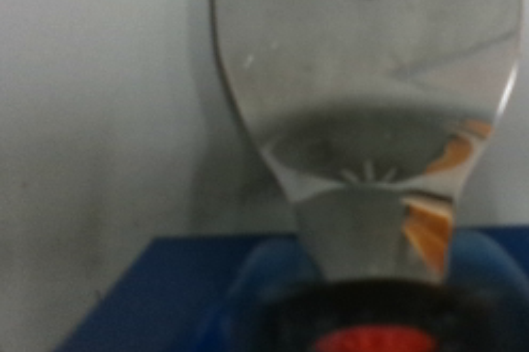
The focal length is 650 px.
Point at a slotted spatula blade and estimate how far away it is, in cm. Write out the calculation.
Location: (363, 43)
Edge pixels: (229, 88), (513, 88)
Span in pixels = 513 − 229 = 284 px
Real span ≈ 3.7 cm
Depth = focal length × real span ÷ span in pixels = 650 × 3.7 ÷ 284 = 8.5 cm
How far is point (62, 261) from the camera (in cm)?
8.7
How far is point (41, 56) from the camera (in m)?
0.091
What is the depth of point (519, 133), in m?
0.087
